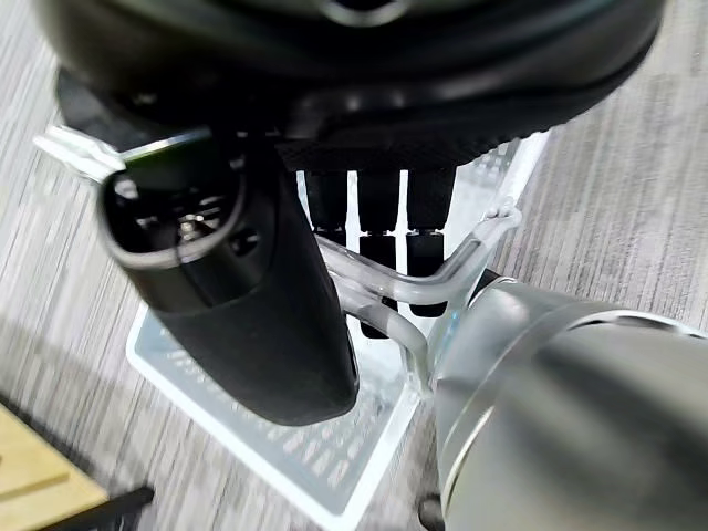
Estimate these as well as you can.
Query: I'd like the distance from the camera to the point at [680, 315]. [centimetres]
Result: Around 52.9 centimetres.
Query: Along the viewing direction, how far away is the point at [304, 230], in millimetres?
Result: Around 64 millimetres.
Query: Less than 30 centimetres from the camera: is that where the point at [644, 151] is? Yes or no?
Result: No.
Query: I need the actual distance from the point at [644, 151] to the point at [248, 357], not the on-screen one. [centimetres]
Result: Around 77.0 centimetres.
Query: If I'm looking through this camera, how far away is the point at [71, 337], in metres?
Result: Around 1.057 metres.
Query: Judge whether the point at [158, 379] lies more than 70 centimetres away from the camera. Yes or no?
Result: No.
